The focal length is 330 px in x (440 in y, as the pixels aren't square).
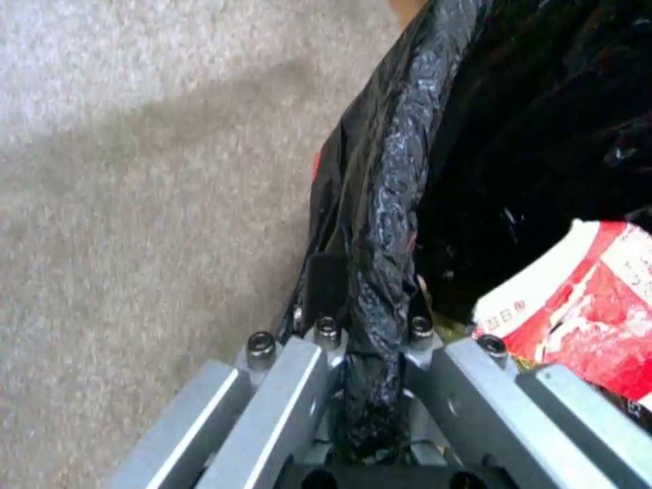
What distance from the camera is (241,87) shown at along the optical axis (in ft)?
1.16

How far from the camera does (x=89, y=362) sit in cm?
23.8

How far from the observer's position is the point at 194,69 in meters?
0.33

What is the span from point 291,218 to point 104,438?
0.671 ft

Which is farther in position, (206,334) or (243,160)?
(243,160)

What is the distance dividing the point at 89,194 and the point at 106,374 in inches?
4.27

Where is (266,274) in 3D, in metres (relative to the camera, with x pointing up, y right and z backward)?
(-0.019, -0.059, -0.315)

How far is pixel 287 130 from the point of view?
36.6 centimetres

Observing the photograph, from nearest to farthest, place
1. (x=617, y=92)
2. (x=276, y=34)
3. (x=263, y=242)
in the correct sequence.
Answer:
(x=617, y=92), (x=263, y=242), (x=276, y=34)

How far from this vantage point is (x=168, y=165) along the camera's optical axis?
29.8 cm

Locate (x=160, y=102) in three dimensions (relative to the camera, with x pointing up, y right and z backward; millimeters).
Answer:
(102, -158, -309)

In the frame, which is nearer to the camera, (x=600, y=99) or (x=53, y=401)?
(x=600, y=99)

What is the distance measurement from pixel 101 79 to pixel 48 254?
124 mm

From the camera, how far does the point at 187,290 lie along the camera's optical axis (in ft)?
0.92

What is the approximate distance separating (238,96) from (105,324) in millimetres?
205

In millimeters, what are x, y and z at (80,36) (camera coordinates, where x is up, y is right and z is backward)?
(140, -220, -290)

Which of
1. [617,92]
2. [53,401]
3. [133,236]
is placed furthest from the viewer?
[133,236]

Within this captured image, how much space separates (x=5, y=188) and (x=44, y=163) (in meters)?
0.03

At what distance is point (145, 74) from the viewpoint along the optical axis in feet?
1.01

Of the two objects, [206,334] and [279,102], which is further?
[279,102]

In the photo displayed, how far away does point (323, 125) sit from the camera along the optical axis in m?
0.39

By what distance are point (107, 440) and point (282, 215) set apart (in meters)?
0.20

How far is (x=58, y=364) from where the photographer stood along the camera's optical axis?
230 millimetres
